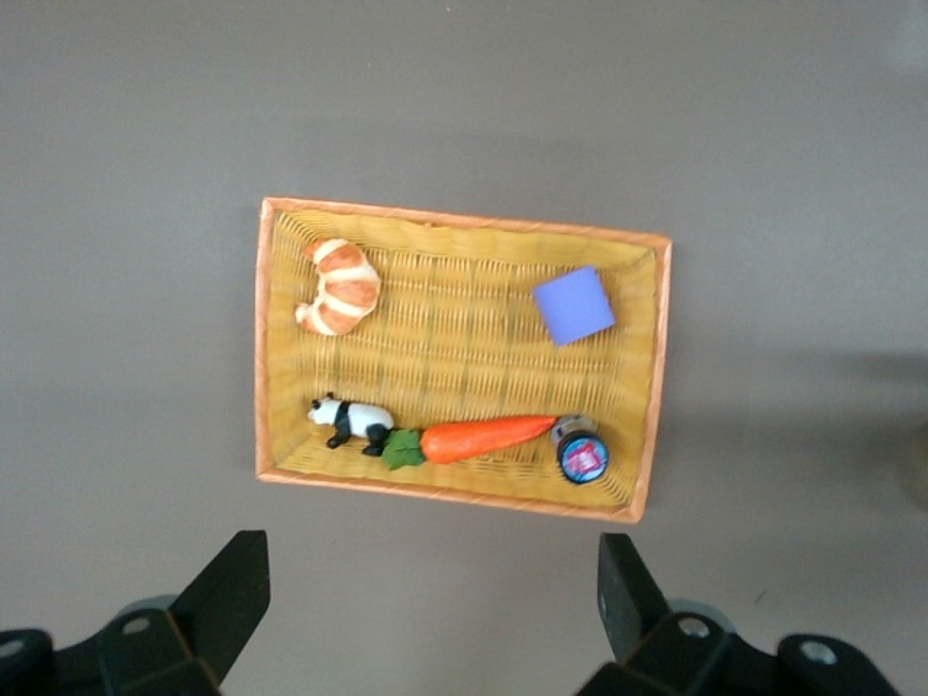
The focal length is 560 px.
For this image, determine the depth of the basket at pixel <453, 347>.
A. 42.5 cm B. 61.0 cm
B

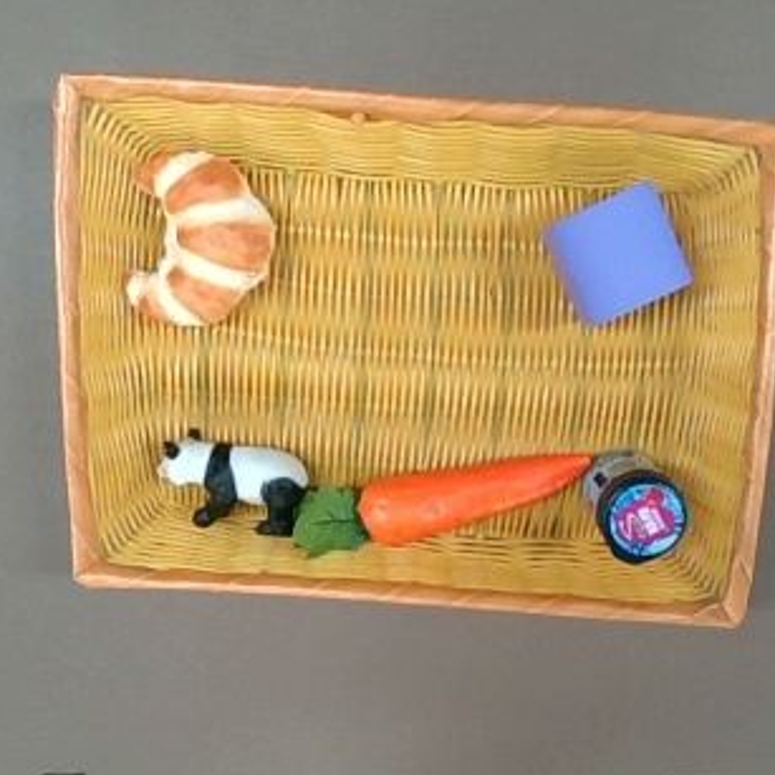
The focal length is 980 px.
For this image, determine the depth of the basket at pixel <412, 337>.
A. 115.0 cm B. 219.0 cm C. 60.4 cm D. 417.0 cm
C

